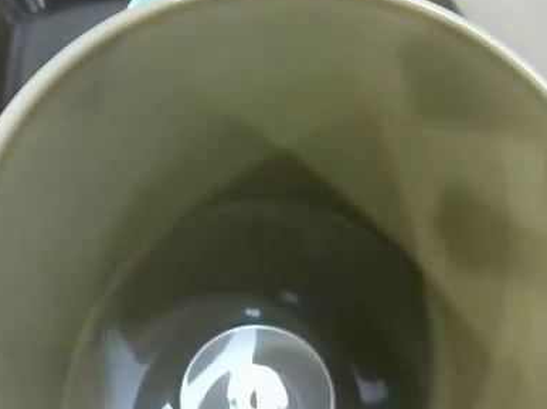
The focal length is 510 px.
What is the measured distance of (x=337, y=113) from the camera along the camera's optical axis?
0.293ft

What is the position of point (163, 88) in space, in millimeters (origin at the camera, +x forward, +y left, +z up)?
(74, 16, 17)

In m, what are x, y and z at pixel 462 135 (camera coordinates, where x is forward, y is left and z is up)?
(0.083, -0.032, 0.012)

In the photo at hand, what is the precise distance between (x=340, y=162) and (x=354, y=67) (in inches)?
1.01

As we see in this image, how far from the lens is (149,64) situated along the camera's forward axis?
0.07 meters

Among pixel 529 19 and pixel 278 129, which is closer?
pixel 278 129

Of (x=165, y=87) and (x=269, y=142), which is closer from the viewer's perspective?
(x=165, y=87)

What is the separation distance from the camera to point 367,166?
10.0cm

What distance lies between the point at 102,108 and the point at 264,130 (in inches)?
1.30

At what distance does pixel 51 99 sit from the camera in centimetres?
5.9

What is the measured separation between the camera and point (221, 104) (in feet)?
0.27

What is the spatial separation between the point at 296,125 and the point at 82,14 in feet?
0.85

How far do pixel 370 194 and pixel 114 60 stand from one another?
62 millimetres

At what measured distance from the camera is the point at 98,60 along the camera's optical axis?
6.1 cm

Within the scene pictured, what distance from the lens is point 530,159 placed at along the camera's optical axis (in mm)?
77

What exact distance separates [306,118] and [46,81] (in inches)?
1.85

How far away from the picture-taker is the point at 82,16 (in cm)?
29.5

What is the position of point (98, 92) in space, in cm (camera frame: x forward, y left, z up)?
(6.6, 2.3, 1.5)

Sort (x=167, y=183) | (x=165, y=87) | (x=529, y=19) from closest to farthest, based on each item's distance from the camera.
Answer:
(x=165, y=87)
(x=167, y=183)
(x=529, y=19)

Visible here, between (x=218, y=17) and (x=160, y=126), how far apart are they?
2.2 centimetres

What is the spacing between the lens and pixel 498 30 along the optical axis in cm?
32.6

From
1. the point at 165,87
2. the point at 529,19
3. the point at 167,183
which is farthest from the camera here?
the point at 529,19
